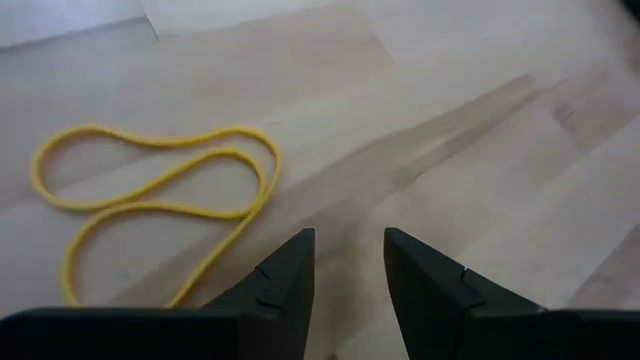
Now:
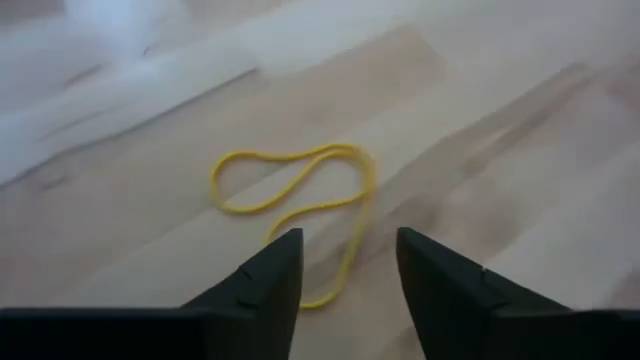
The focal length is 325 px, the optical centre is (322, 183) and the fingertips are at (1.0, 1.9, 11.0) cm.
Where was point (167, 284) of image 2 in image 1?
out of view
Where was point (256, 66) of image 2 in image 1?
[140, 15]
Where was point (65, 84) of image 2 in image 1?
out of view
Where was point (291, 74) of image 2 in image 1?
[186, 34]
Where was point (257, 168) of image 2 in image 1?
[113, 152]
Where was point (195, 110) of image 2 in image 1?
[32, 58]
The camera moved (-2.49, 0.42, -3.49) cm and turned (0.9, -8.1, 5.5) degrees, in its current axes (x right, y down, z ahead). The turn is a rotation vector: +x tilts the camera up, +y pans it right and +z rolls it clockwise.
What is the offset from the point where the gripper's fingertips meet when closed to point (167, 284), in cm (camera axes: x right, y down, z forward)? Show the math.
In image 1: out of view, so can't triangulate
Depth by eye ≈ 13.1 cm
Right of the camera = (x - centre x) · depth / focal length = (167 - 322) · 13.1 / 325 = -6.2 cm
Down from the camera = (y - centre y) · depth / focal length = (284 - 183) · 13.1 / 325 = 4.1 cm
From the fingertips = (right, down, depth) - fingertips = (-6.2, 4.1, 13.1) - (1.0, 1.9, 11.0) = (-7.2, 2.2, 2.1) cm
Between the fingers? no
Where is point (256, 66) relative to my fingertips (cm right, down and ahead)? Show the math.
In image 1: (140, 15)
Lens distortion: small
Corrected for the turn = (140, 15) rotated by (-0.9, 8.1, -5.5) degrees = (184, 47)
Parallax in x = 184 - 256 = -72 px
Pixels from centre = 184 - 322 = -138 px
Depth = (focal length · move right - pixels from centre · move ahead) / parallax = (325 · (-2.49) - (-138) · (-3.49)) / (-72) = (-809.25 - 481.62) / (-72) = -1290.87 / (-72) = 17.9 cm
Right of the camera = (x - centre x) · depth / focal length = (256 - 322) · 17.9 / 325 = -3.6 cm
Down from the camera = (y - centre y) · depth / focal length = (66 - 183) · 17.9 / 325 = -6.4 cm
From the fingertips = (right, down, depth) - fingertips = (-3.6, -6.4, 17.9) - (1.0, 1.9, 11.0) = (-4.6, -8.3, 6.9) cm
Between the fingers? no
